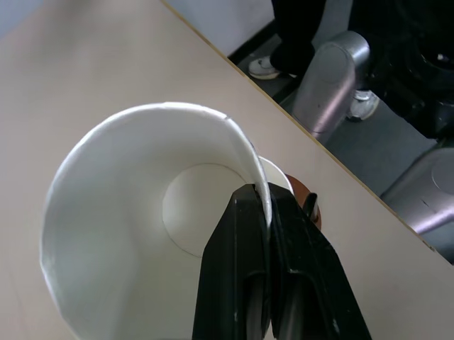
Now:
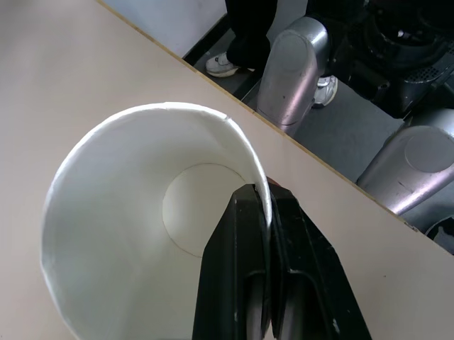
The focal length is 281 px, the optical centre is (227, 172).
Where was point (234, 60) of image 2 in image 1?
[276, 65]
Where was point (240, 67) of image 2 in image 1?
[282, 72]
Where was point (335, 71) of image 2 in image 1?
[372, 86]
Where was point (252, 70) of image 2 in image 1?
[294, 76]
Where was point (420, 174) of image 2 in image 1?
[445, 196]
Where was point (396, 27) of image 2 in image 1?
[437, 51]
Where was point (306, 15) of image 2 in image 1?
[350, 29]
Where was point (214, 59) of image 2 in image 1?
[257, 61]
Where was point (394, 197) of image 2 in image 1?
[416, 215]
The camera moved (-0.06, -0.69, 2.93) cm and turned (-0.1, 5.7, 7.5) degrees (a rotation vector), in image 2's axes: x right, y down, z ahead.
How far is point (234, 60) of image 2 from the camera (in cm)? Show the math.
Match in image 1: (276, 65)
Lens distortion: small
Without the rotation = (276, 65) rotated by (0.1, -5.7, -7.5) degrees = (233, 62)
Shift in y = 62 − 60 = 2 px, too small to triangulate
Depth ≈ 100.5 cm
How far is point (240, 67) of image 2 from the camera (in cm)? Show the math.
Match in image 1: (282, 72)
Lens distortion: small
Without the rotation = (282, 72) rotated by (0.1, -5.7, -7.5) degrees = (240, 68)
Shift in y = 68 − 67 = 1 px, too small to triangulate
Depth ≈ 104.0 cm
